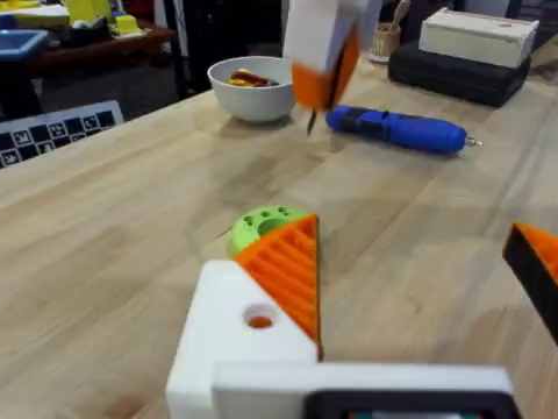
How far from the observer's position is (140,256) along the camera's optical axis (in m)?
0.43

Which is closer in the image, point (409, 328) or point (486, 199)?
point (409, 328)

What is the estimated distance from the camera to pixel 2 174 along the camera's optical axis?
0.57 metres

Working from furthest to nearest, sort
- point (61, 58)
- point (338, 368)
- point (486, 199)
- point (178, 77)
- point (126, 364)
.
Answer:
point (178, 77)
point (61, 58)
point (486, 199)
point (126, 364)
point (338, 368)

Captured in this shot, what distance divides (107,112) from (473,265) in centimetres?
139.0

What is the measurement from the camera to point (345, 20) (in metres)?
0.27

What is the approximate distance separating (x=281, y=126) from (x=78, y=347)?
440 millimetres

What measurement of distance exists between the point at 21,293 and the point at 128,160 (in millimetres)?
244

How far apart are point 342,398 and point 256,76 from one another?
644 millimetres

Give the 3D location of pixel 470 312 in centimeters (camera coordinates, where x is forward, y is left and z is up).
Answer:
(36.3, -17.0, -9.1)

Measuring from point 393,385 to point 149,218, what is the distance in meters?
0.42

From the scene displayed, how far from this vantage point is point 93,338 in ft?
1.16

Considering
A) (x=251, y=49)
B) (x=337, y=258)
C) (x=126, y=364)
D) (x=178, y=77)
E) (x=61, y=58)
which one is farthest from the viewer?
(x=178, y=77)

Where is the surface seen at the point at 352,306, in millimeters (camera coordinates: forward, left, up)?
(371, -66, -86)

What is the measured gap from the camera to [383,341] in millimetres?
341

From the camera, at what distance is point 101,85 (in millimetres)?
3378

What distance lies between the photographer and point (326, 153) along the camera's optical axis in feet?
1.98

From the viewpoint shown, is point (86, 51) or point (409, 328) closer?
point (409, 328)

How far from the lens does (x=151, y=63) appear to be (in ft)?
12.63

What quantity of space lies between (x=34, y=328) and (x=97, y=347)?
0.06m

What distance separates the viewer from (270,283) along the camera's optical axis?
0.496 feet

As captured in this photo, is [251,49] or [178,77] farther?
[178,77]

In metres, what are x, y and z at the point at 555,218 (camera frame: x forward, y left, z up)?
(0.470, -0.322, -0.010)
